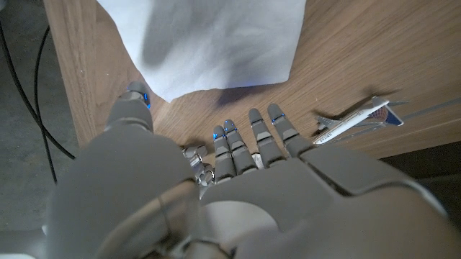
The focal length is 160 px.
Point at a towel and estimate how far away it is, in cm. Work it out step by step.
Pixel: (215, 43)
Edge pixels: (127, 51), (295, 51)
Span in the image = 295 − 127 = 168 px
Physical span ≈ 15.4 cm
Distance = focal length × physical span / span in the image = 160 × 15.4 / 168 = 14.7 cm
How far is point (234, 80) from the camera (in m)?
0.19
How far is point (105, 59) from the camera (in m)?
0.16
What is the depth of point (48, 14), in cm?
12.6
